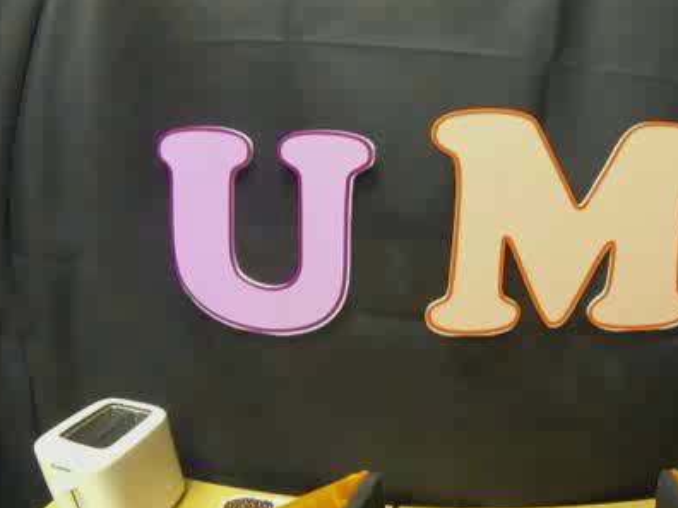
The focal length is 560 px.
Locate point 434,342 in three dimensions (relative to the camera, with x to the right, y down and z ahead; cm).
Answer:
(11.4, 12.5, 66.2)

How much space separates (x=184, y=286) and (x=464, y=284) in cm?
36.9

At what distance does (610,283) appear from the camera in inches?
23.15

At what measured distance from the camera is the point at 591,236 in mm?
579

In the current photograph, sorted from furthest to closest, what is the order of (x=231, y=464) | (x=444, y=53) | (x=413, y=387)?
(x=231, y=464) > (x=413, y=387) > (x=444, y=53)

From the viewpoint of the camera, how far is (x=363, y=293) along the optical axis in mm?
663

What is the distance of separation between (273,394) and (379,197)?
33.2 cm

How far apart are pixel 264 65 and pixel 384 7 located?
0.168m

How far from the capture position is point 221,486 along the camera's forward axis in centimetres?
76.8

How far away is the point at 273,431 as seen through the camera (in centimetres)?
73.4

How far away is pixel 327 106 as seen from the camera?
634 millimetres

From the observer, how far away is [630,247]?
0.573 m

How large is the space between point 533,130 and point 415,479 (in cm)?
54.4

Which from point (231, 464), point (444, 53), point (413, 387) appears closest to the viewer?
point (444, 53)

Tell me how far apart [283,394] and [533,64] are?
1.866ft

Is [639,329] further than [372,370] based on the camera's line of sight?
No

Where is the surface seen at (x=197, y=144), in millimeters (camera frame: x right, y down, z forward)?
(-189, -153, 683)

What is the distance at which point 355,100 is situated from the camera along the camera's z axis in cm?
62.4

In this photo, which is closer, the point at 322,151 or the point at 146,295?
the point at 322,151

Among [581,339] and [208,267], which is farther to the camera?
[208,267]

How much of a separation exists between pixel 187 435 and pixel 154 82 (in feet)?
1.831

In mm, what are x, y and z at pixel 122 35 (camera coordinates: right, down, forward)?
(-348, -347, 715)

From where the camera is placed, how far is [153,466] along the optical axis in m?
0.677
